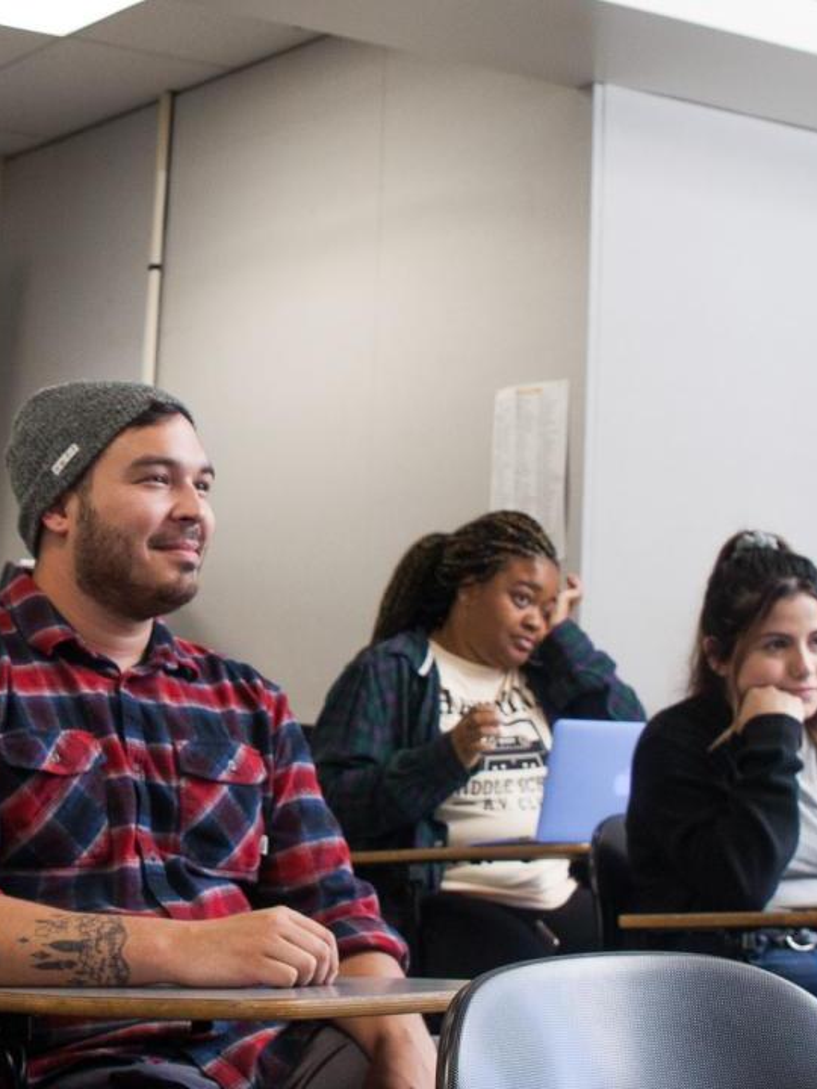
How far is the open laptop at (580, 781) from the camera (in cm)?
375.0
